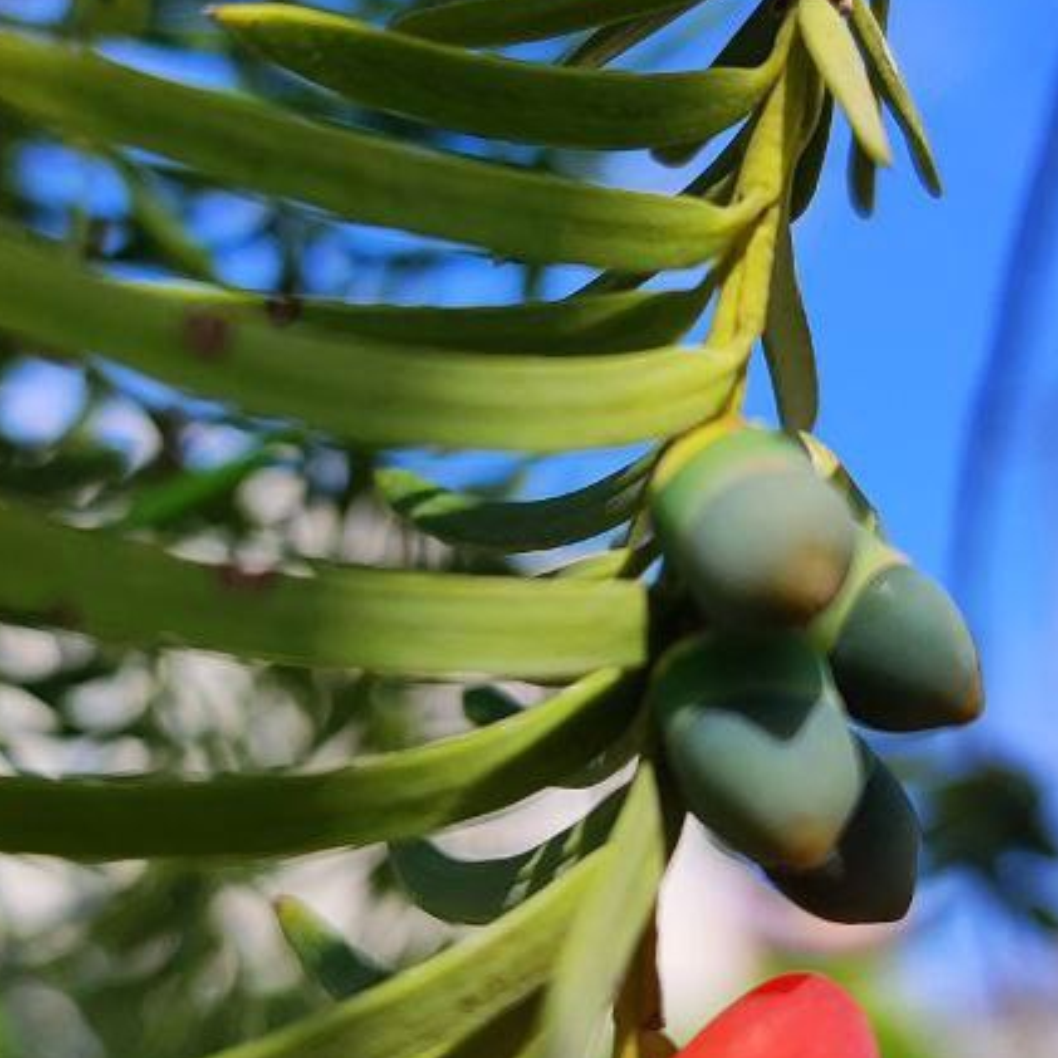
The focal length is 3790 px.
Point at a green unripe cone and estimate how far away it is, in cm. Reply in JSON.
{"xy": [757, 745], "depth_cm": 15.9}
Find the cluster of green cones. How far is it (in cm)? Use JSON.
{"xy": [797, 672], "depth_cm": 16.2}
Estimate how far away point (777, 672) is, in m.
0.162
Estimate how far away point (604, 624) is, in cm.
16.6
